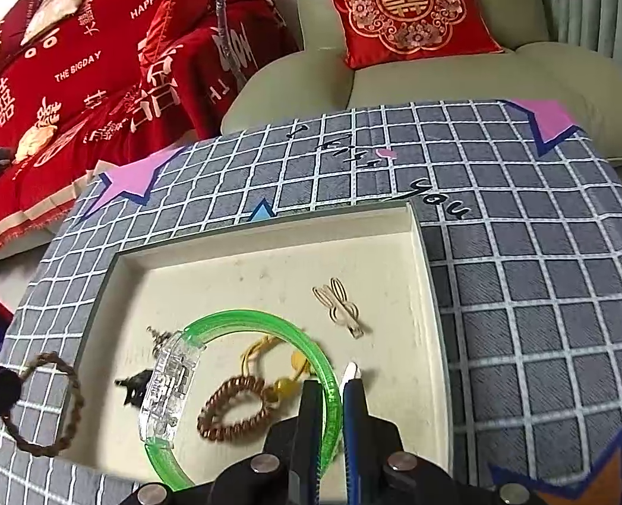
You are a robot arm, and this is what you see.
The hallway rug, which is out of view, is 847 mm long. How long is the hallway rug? 847 mm
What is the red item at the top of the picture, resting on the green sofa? A patterned cushion
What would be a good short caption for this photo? Gripper over a tray of accessories
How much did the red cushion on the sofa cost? The photo can't show what the cushion cost.
How much distance separates the camera from pixel <193, 36> (inches)? 32.6
